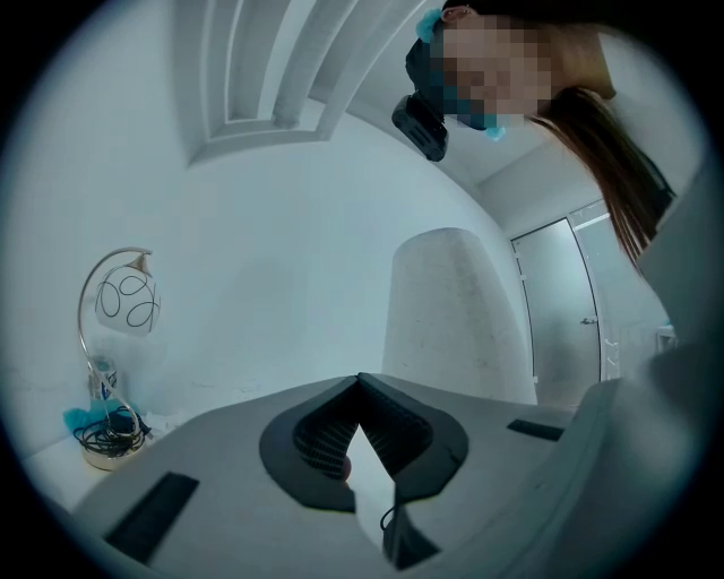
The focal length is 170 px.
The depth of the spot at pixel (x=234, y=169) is 49 cm.
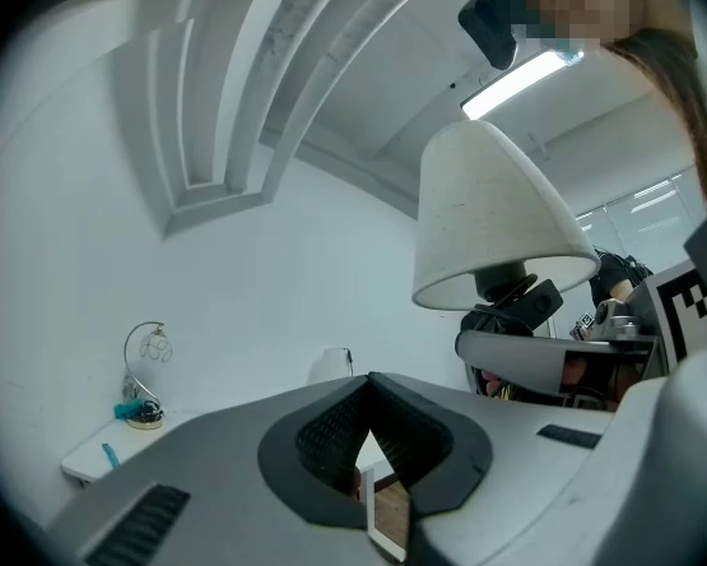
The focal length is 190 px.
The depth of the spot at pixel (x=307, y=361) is 110 cm.
